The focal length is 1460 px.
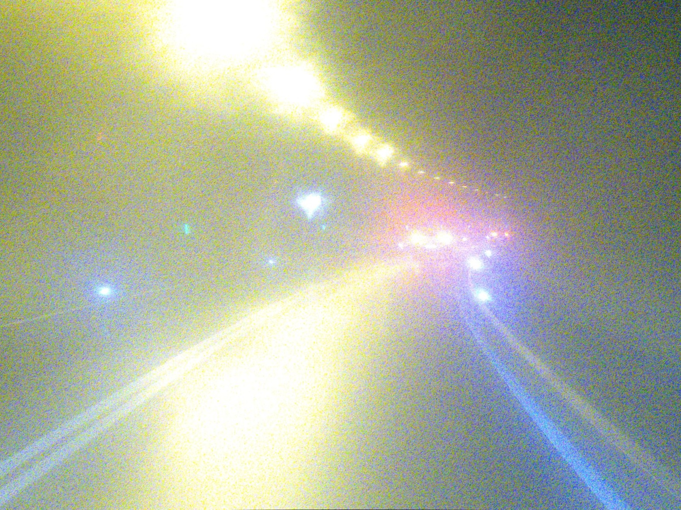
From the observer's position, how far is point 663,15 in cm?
1520

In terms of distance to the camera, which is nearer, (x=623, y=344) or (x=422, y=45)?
(x=623, y=344)

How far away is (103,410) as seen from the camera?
1183 cm

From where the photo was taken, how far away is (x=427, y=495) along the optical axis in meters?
8.37

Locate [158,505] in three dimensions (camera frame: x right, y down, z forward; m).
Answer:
(-0.99, 1.36, 7.97)

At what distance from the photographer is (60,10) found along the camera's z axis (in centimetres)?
2301

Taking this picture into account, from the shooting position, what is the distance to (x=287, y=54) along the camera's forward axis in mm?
28547

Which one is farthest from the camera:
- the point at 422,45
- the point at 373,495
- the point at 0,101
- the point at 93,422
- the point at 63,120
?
the point at 63,120

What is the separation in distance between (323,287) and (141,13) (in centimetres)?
1324

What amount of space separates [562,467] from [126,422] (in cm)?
352

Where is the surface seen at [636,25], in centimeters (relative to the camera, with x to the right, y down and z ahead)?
(345, -266, 1697)

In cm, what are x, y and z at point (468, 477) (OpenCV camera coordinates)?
(79, 136, 895)

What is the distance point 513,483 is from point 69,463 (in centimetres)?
281

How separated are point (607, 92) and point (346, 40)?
8.03m

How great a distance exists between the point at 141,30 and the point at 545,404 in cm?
1541

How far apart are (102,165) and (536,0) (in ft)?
50.4

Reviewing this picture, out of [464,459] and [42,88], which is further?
[42,88]

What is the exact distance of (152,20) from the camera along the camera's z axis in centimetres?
2472

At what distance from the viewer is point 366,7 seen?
2361cm

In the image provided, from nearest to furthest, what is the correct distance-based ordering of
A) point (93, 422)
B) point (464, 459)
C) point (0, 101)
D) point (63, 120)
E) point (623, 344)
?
point (464, 459) → point (93, 422) → point (623, 344) → point (0, 101) → point (63, 120)

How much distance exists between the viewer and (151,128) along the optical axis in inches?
1515

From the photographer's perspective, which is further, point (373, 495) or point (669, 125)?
point (669, 125)

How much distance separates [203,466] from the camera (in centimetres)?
922
